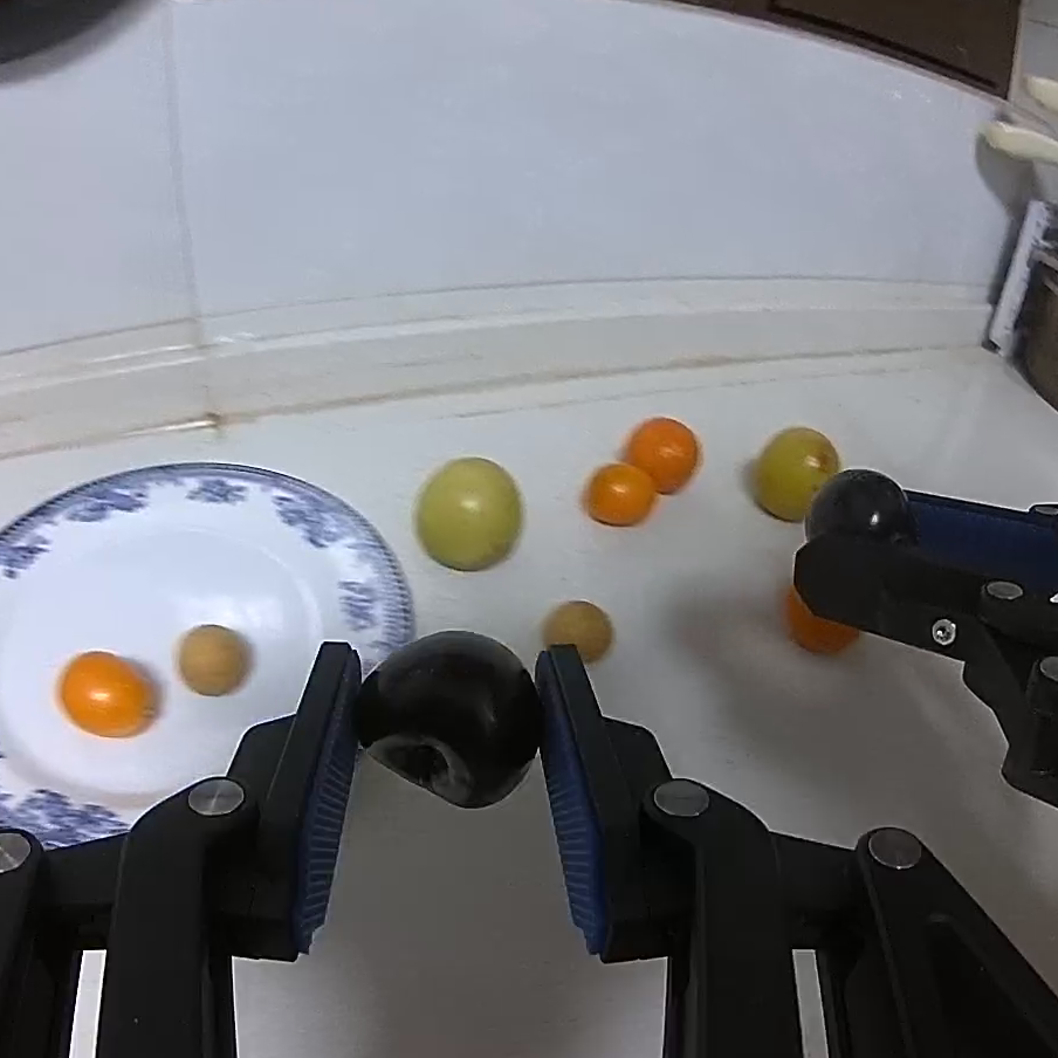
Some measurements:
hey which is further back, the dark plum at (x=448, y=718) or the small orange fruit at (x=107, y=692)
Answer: The small orange fruit
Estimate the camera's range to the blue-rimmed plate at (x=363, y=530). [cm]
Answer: 32.5 centimetres
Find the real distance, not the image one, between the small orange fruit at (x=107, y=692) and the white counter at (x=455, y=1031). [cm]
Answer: 16.5 centimetres
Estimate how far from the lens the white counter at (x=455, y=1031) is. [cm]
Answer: 16.6 centimetres
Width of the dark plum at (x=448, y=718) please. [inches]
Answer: 1.2 inches
